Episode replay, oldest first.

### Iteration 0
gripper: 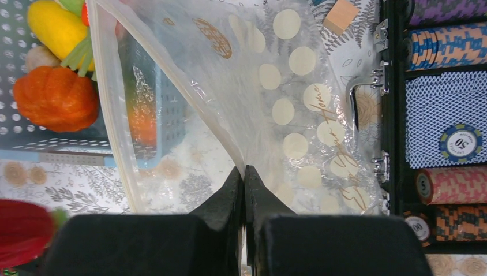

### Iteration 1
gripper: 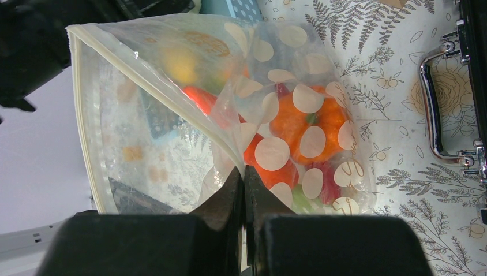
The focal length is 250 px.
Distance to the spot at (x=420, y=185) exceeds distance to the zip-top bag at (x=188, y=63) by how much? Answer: around 105 millimeters
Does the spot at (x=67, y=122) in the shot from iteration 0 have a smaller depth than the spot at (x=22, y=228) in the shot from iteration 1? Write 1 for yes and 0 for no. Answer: 1
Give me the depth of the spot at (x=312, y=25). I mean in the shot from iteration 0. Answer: around 290 millimeters
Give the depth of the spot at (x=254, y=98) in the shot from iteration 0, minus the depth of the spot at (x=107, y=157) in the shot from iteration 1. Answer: 117 millimeters
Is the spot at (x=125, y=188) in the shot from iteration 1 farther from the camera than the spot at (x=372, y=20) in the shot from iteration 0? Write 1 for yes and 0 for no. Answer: 0
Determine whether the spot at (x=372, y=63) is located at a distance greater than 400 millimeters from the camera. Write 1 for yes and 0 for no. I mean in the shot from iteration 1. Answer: 0
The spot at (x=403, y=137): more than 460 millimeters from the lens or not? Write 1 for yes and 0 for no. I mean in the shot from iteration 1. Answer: 0
